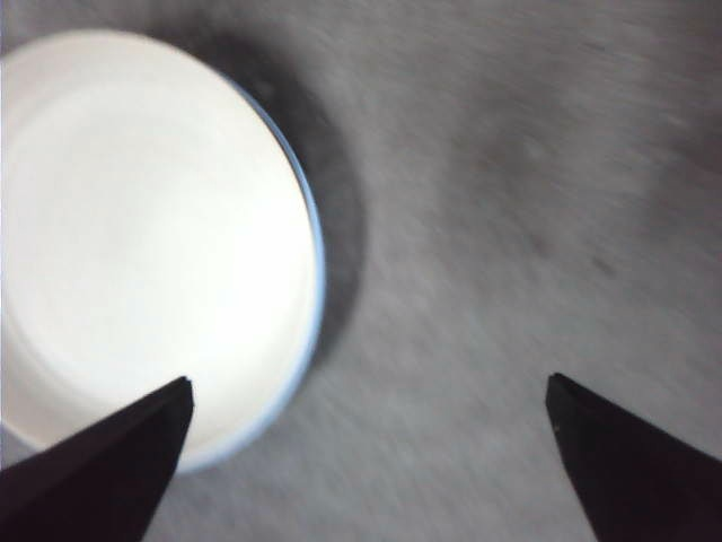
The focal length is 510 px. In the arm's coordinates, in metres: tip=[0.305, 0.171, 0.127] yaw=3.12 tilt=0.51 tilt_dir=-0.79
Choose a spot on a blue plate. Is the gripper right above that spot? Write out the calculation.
Blue plate: pixel (317, 272)
Going straight down, the gripper lands at: (457, 334)
Error right in the picture ≈ -0.058 m
Error up in the picture ≈ 0.026 m
Picture right, in the arm's axes = (cos(yaw), sin(yaw)) = (cos(3.12), sin(3.12)) = (-1.000, 0.022)
Picture up, in the arm's axes = (-sin(yaw), cos(yaw)) = (-0.022, -1.000)
Move = error right * picture right + error up * picture up = -0.058 * (-1.000, 0.022) + 0.026 * (-0.022, -1.000) = (0.057, -0.027) m
Goal = tip + move = (0.305, 0.171) + (0.057, -0.027) = (0.362, 0.144) m
Distance to move = sqrt(0.057^2 + (-0.027)^2) = 0.063 m
Lined up (within 0.02 m)? 0.063 >= 0.02, so no
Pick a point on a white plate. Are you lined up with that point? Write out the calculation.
White plate: pixel (148, 250)
Going straight down, the gripper lands at: (457, 334)
Error right in the picture ≈ -0.150 m
Error up in the picture ≈ 0.034 m
Picture right, in the arm's axes = (cos(yaw), sin(yaw)) = (cos(3.12), sin(3.12)) = (-1.000, 0.022)
Picture up, in the arm's axes = (-sin(yaw), cos(yaw)) = (-0.022, -1.000)
Move = error right * picture right + error up * picture up = -0.150 * (-1.000, 0.022) + 0.034 * (-0.022, -1.000) = (0.149, -0.037) m
Goal = tip + move = (0.305, 0.171) + (0.149, -0.037) = (0.454, 0.134) m
Distance to move = sqrt(0.149^2 + (-0.037)^2) = 0.154 m
Lined up (within 0.02 m)? 0.154 >= 0.02, so no
